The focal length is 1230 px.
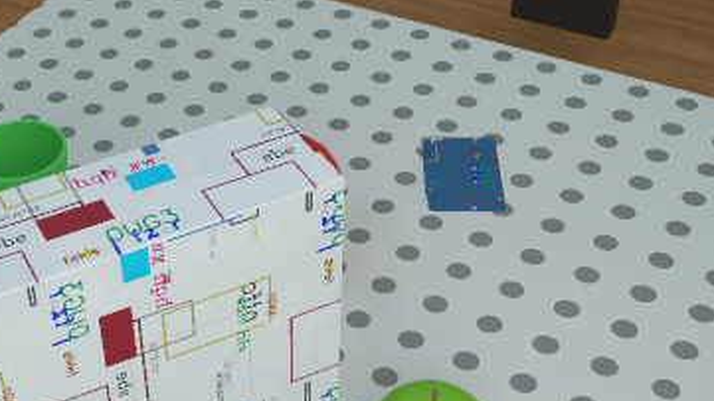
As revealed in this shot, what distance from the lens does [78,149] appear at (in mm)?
922

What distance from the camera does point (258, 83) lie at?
995 millimetres

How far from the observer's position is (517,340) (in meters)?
0.781

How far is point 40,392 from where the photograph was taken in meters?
0.460

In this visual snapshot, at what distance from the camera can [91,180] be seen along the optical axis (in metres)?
0.473

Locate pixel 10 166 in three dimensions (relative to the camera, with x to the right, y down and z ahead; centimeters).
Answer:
(-24.0, -2.4, 83.1)

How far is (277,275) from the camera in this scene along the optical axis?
1.610ft

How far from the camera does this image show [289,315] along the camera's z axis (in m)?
0.509

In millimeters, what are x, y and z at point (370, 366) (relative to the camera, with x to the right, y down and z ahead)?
(8, 102, 759)

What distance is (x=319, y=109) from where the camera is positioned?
38.14 inches
